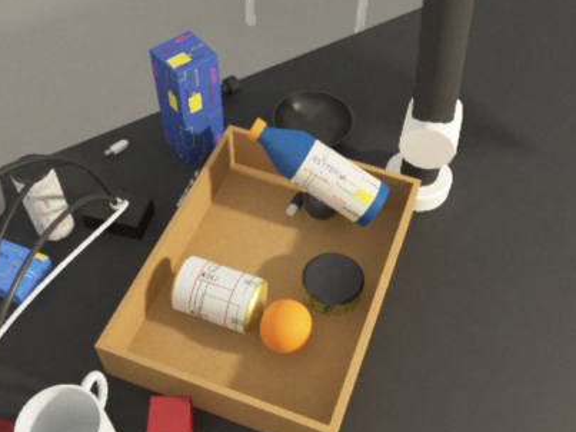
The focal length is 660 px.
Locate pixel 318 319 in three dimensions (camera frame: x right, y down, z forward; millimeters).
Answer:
(41, 140, 890)

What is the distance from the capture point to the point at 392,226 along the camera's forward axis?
0.991 metres

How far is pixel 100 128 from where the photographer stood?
202.1 centimetres

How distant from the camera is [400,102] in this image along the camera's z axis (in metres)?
1.164

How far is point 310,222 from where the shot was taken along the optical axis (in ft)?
3.256

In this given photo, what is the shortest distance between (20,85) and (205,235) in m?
1.441

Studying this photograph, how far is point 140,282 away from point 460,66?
48.6cm

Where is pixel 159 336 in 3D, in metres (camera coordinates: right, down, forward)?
(-0.170, 0.160, 0.869)

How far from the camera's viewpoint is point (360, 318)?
0.893 metres

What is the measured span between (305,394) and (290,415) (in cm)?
9.3

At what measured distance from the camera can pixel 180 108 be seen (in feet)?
3.174

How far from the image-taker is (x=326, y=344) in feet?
2.849

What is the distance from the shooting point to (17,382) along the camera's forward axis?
827 mm

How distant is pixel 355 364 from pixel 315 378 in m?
0.085
